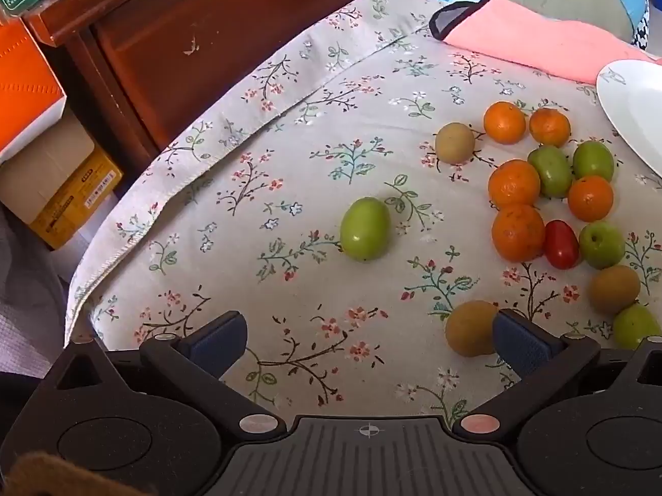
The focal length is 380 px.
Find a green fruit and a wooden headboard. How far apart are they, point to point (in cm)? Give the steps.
Green fruit: pixel (365, 223), depth ≈ 20.5 cm
Wooden headboard: pixel (166, 26), depth ≈ 23.0 cm
Offset in the image plane ≈ 21.4 cm
Depth offset = 23.0 − 20.5 = 2.5 cm
Distance = √(offset in the image plane² + depth offset²) = √(21.4² + 2.5²) = 21.5 cm
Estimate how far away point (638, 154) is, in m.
0.224
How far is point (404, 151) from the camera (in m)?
0.264
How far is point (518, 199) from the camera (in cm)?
20.9
